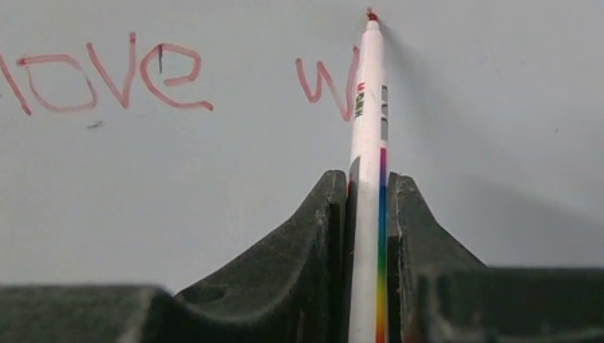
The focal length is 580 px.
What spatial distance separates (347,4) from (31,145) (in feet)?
0.45

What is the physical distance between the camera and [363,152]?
0.495 feet

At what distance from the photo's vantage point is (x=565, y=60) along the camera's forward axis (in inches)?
8.15

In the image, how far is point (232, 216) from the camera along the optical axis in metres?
0.26

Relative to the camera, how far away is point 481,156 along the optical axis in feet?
0.76

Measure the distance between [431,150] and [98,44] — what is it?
0.13m

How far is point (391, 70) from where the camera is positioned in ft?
0.71

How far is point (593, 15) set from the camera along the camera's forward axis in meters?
0.20

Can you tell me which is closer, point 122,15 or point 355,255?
point 355,255

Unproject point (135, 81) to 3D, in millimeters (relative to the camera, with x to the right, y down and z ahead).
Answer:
(-61, -34, 228)

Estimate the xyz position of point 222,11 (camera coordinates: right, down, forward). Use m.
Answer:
(-0.028, -0.057, 0.211)

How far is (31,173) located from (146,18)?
8.5 cm

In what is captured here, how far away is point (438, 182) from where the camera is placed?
0.786ft

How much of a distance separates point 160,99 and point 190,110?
0.039 ft

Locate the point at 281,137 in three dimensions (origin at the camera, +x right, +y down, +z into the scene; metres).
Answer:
(-0.007, -0.014, 0.234)

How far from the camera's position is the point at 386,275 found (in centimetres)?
12.0

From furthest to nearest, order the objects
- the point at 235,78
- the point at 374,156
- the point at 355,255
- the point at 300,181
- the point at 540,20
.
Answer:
the point at 300,181
the point at 235,78
the point at 540,20
the point at 374,156
the point at 355,255

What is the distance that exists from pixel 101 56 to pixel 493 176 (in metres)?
0.16

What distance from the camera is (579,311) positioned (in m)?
0.03

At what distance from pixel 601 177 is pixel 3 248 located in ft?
0.85

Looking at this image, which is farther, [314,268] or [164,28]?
[164,28]

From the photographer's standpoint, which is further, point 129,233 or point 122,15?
point 129,233

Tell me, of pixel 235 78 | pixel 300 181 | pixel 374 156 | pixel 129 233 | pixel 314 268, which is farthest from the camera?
pixel 129 233
